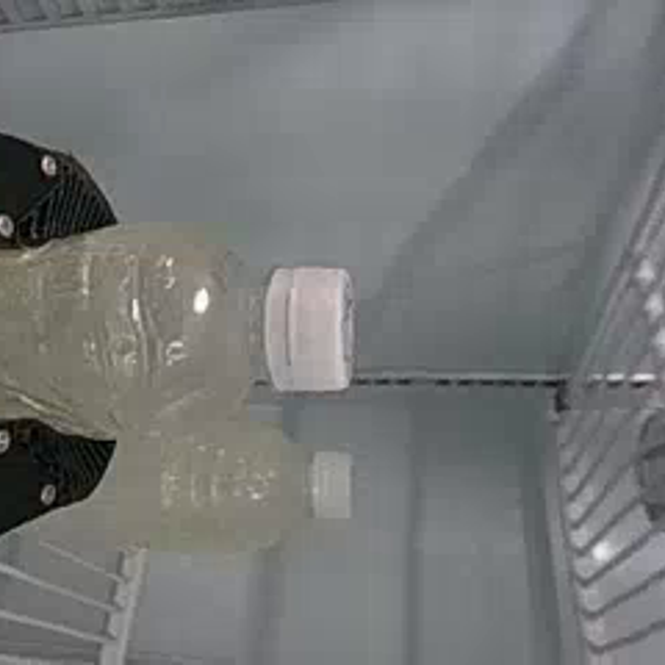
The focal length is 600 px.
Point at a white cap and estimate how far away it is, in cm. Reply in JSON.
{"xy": [311, 292], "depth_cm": 13.7}
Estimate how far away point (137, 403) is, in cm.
13.3
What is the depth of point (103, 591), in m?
0.394
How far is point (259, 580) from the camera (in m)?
0.402
